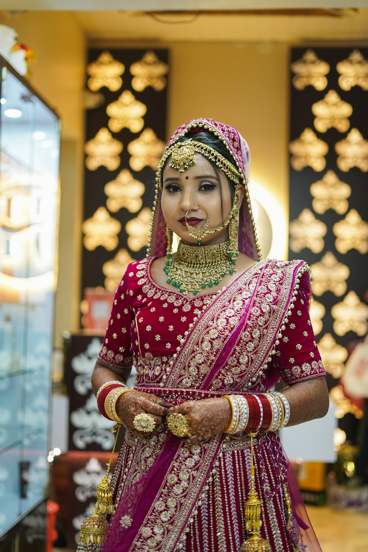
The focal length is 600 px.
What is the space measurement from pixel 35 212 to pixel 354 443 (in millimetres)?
3144

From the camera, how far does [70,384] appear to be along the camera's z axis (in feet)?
9.12

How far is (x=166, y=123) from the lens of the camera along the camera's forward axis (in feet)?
16.1

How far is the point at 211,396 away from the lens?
47.3 inches

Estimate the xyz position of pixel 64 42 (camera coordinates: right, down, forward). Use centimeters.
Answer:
(-85, -166, 429)

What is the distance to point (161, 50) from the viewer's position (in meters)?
4.84

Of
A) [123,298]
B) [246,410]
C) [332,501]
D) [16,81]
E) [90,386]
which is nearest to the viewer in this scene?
[246,410]

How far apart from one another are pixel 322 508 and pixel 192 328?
138 inches

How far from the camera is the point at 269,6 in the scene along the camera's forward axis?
6.98 feet

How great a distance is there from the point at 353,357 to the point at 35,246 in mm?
2762

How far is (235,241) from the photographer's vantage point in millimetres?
1330

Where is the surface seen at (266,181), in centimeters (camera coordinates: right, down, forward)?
(66, -75, 481)

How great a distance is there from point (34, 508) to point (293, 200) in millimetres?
3091

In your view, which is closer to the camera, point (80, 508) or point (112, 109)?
point (80, 508)

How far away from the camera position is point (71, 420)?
2.79 meters

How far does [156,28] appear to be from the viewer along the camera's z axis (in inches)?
188

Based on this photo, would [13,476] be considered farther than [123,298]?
Yes

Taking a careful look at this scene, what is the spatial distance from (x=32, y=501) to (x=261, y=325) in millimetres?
1792

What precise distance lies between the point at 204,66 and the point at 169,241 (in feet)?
12.7

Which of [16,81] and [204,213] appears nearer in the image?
[204,213]

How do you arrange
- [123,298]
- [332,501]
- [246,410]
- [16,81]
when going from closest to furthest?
1. [246,410]
2. [123,298]
3. [16,81]
4. [332,501]

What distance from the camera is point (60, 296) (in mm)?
4719

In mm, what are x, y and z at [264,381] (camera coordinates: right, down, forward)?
(171, 225, 1288)
